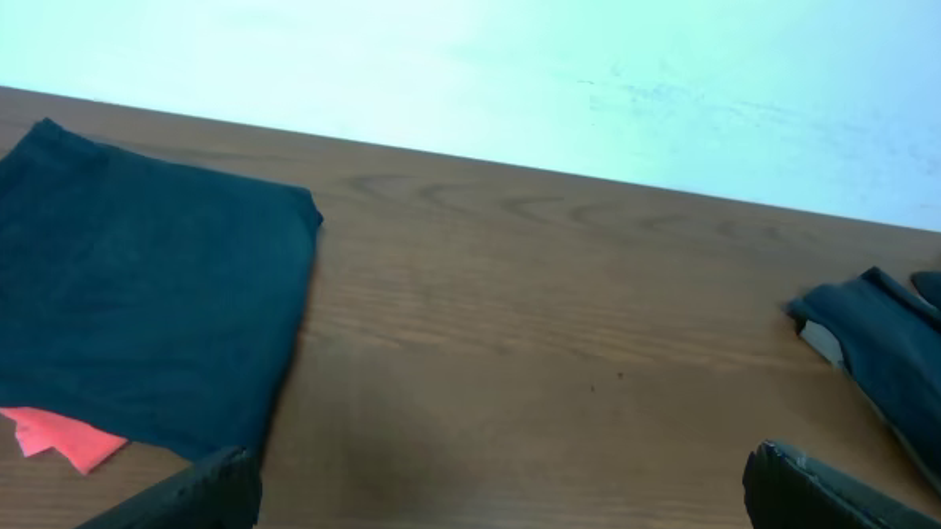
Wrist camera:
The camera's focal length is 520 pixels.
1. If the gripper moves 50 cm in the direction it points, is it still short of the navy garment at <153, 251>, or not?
no
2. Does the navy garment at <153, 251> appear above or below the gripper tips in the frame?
above
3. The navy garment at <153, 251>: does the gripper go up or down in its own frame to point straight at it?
down
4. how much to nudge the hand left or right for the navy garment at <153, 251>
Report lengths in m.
0.274 to the left
